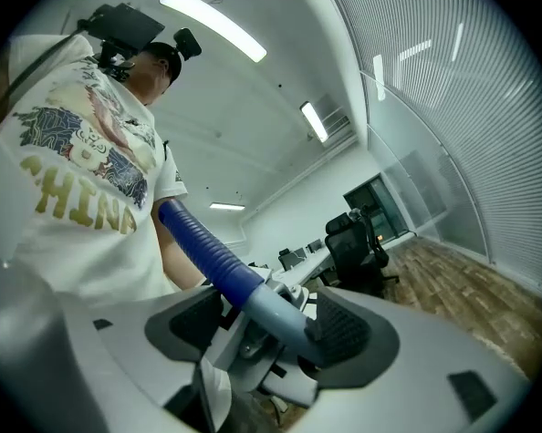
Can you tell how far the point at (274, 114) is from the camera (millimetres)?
2680 mm.
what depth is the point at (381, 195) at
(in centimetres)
337 cm.
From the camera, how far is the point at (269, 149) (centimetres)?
357 cm.
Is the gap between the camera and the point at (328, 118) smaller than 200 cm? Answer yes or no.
No.
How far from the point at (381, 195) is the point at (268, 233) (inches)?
156 in.
